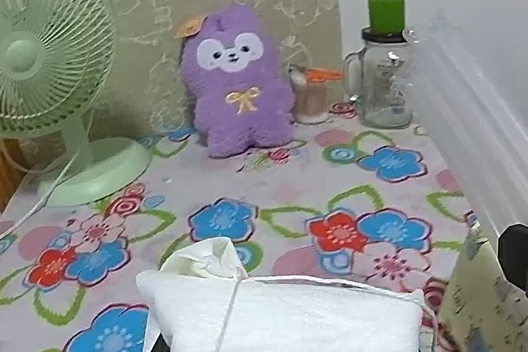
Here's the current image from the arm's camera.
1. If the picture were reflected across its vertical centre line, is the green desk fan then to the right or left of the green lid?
Right.
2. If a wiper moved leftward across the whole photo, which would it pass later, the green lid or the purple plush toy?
The purple plush toy.
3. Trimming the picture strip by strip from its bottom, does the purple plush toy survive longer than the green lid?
No.
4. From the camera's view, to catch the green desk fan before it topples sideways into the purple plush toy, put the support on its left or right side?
Right.
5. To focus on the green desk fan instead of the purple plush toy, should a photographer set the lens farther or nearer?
Nearer.
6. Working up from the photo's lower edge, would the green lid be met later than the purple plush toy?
Yes.
